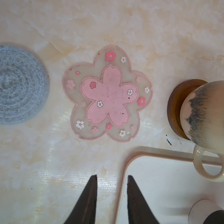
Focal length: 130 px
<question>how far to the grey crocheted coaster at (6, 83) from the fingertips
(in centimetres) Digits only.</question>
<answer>19.5</answer>
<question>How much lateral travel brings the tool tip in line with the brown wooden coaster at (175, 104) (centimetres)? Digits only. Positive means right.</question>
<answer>+11.9</answer>
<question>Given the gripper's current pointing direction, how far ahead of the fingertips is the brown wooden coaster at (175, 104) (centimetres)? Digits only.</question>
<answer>14.5</answer>
